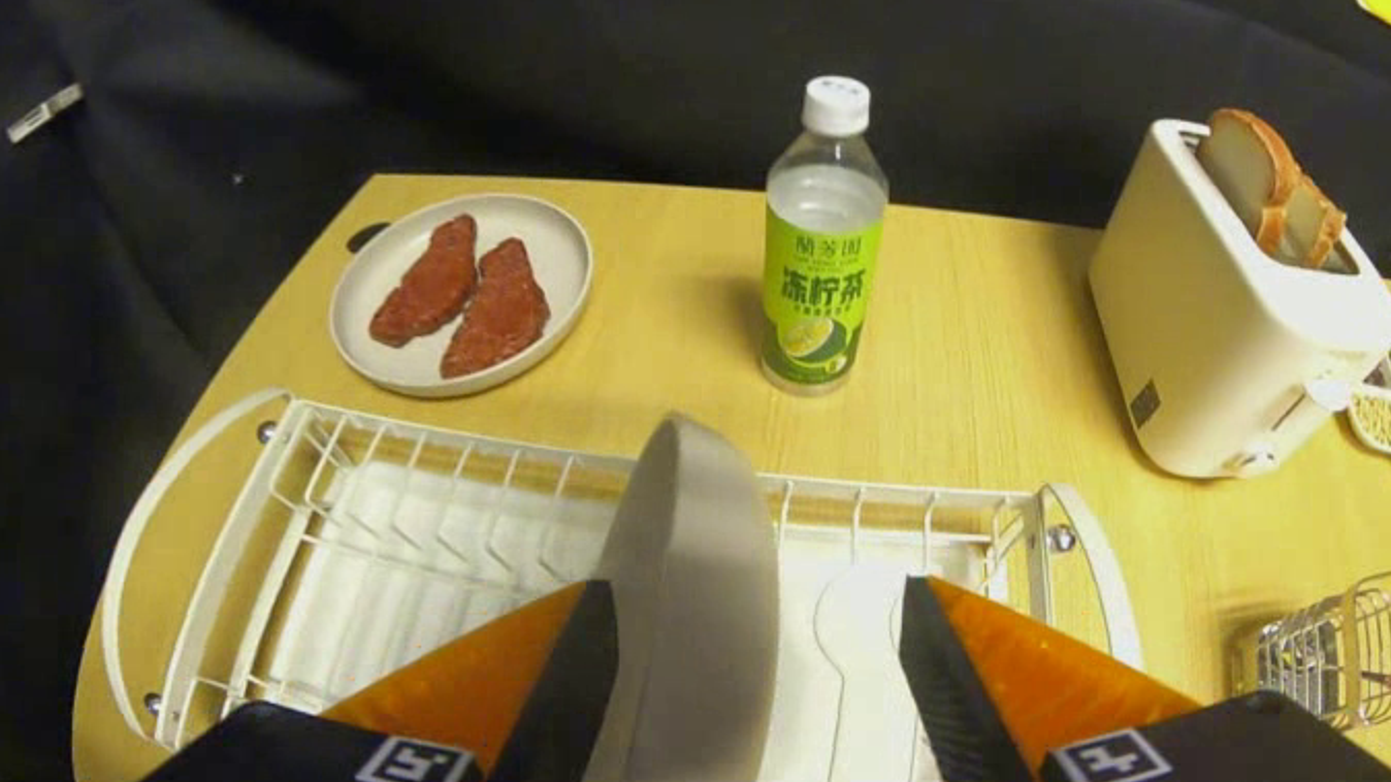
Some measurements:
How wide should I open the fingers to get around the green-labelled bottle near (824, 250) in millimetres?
57 mm.
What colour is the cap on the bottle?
White
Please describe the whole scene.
A gripper with black and orange fingers is over a white wire dish rack on a pale wooden table, with a light grey plate-like object upright between the fingers. Behind the rack are a plate with two reddish-brown pieces of what looks like meat, a bottle with a green label, and a cream toaster holding bread. A dark cloth fills the background, and part of a small wire basket shows at the lower right.
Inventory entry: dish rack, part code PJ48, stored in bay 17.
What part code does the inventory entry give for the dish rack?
PJ48
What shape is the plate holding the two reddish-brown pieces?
The plate is round with a raised rim.
